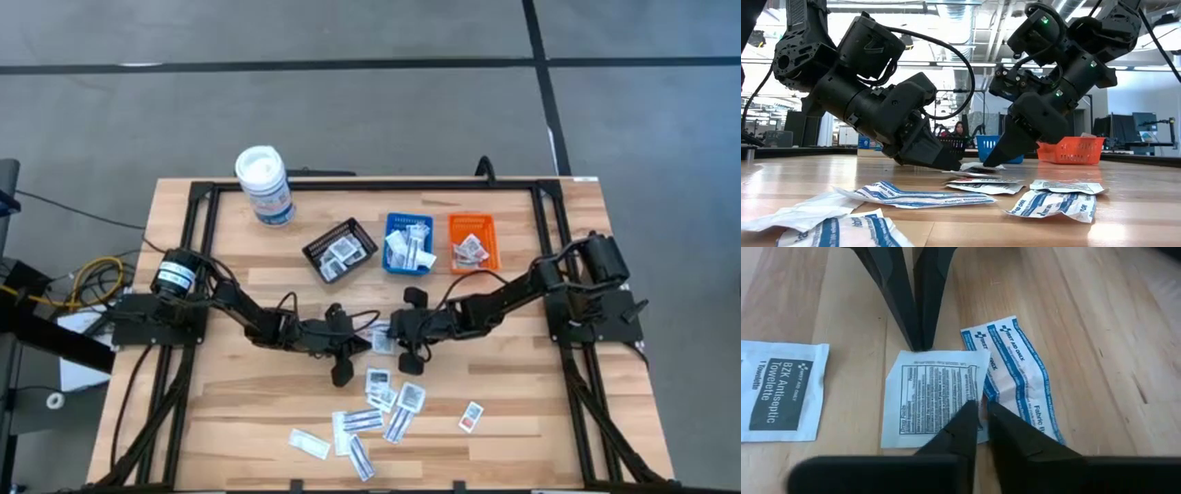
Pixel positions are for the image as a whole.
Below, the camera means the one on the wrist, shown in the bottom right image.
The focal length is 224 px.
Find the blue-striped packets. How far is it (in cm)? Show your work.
Pixel: (1021, 377)
Edges: (987, 397), (1047, 372)
Size in pixels = √((1047 − 987)² + (397 − 372)²) = 65 px
Actual size ≈ 3.6 cm
Depth = focal length × actual size / size in pixels = 224 × 3.6 / 65 = 12.4 cm
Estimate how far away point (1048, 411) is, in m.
0.11
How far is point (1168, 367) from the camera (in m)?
0.12
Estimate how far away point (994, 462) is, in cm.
10.2
